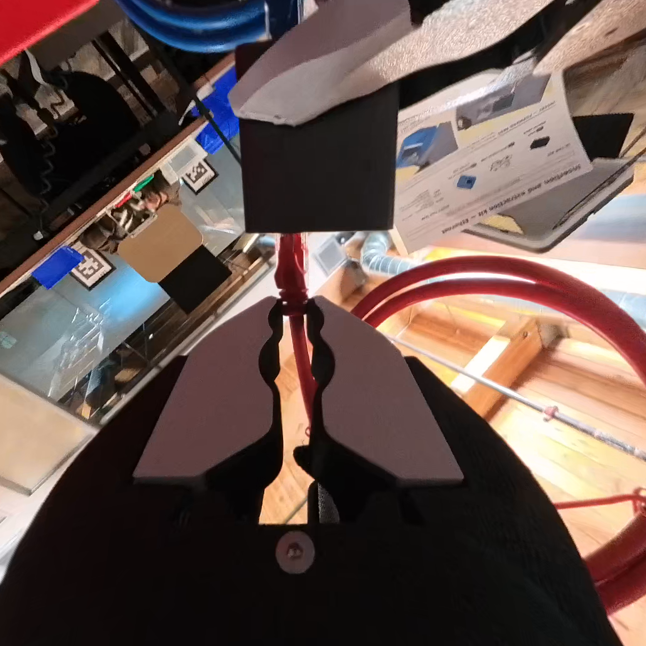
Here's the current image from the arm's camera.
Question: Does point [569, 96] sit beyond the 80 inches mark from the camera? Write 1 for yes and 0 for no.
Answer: 1

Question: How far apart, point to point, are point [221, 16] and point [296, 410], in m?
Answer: About 3.337 metres, straight-line.

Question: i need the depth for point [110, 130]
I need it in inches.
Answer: It's about 63.5 inches away.

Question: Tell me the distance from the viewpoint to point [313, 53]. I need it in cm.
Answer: It's about 8.6 centimetres away.

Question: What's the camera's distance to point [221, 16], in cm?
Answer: Point [221, 16] sits about 11.9 centimetres away.

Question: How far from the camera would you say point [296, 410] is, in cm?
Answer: 330.1 centimetres or so.

